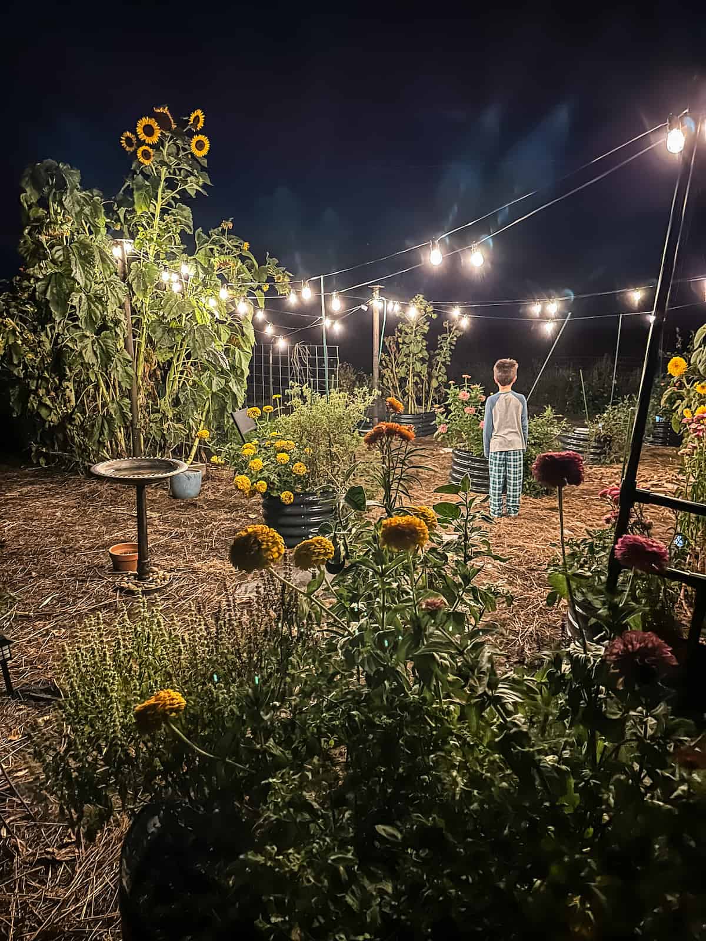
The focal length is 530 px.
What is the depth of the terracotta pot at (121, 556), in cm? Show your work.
Edges: (122, 542), (122, 573)
Real size ≈ 17.9 cm
Size in the image = 573 − 542 = 31 px
Distance = focal length × real size / size in the image = 530 × 17.9 / 31 = 306.0 cm
